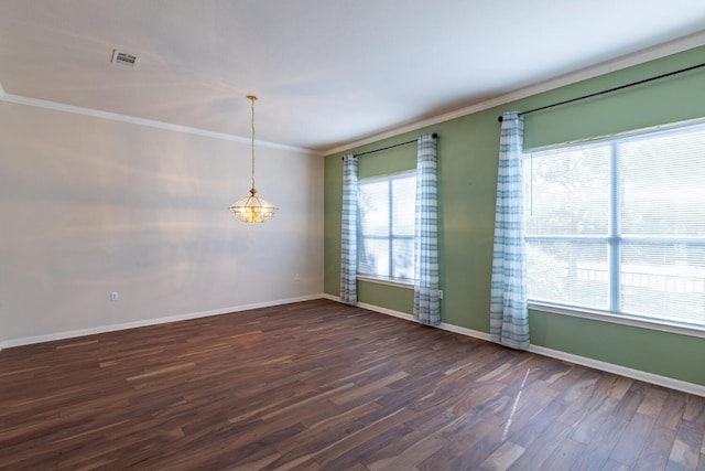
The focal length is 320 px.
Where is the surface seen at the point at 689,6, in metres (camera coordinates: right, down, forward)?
(2.40, -1.64, 2.30)

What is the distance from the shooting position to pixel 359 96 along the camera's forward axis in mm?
3807

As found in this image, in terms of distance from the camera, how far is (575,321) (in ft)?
10.8

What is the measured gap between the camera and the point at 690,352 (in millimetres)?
2684

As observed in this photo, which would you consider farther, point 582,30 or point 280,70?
point 280,70

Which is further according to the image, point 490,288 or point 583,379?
point 490,288

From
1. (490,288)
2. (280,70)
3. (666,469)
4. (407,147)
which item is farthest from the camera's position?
(407,147)

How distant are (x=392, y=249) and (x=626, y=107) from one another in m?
3.30

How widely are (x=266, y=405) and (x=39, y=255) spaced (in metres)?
3.64

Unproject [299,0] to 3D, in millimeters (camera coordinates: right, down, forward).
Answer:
(-367, -1613, 2215)

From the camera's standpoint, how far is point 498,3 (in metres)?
2.27

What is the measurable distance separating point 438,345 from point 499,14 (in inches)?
128

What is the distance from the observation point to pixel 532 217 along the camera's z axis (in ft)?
11.9

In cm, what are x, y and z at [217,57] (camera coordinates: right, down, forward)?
(-124, -163, 296)

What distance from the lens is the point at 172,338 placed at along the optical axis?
409 cm

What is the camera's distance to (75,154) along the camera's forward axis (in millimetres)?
4160

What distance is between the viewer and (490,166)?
156 inches

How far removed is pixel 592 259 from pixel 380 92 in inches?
112

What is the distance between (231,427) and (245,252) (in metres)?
3.62

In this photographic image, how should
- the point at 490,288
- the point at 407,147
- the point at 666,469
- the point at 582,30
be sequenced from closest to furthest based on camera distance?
1. the point at 666,469
2. the point at 582,30
3. the point at 490,288
4. the point at 407,147

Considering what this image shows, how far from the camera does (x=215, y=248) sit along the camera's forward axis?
525 cm

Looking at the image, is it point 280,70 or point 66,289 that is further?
point 66,289

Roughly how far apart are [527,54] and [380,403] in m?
3.29
